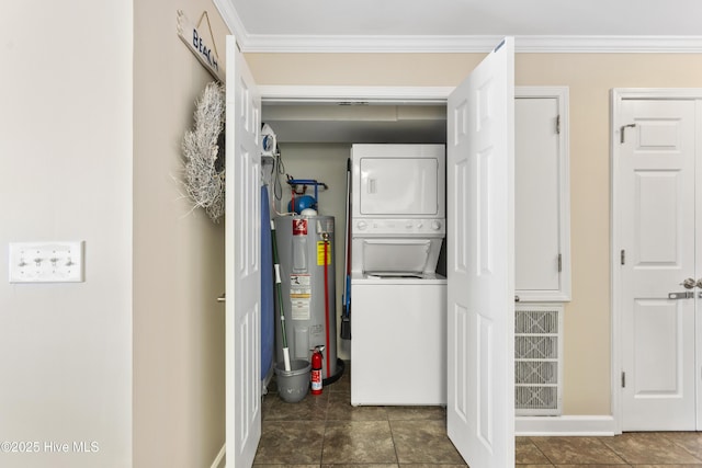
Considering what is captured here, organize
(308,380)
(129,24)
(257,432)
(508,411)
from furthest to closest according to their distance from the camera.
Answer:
(308,380)
(257,432)
(508,411)
(129,24)

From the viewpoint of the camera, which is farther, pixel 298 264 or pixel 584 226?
pixel 298 264

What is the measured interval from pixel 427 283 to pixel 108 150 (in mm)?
2069

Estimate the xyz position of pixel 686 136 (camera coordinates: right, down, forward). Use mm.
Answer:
(2128, -620, 2326)

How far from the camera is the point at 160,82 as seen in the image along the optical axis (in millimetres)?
1313

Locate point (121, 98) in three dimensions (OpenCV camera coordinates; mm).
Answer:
(-726, -430, 1157)

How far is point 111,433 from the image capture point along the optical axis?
1.16 meters

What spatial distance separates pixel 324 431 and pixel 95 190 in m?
1.95

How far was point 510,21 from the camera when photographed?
2.11 meters

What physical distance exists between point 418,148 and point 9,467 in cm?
270

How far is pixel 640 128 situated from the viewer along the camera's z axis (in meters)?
2.33

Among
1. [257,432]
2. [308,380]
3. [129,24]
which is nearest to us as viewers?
[129,24]

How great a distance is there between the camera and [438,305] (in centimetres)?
262

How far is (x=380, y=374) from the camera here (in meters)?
2.64

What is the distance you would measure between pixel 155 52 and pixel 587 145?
2.42 meters

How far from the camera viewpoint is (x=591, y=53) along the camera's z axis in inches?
91.7

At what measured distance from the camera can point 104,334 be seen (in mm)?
1154

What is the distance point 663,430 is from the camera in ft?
7.70

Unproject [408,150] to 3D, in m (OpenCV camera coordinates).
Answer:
(0.44, -0.64, 2.82)

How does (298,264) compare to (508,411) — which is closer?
(508,411)

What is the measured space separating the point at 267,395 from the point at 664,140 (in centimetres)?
329

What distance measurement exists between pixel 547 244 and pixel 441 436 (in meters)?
1.38

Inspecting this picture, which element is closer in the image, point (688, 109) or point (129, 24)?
point (129, 24)
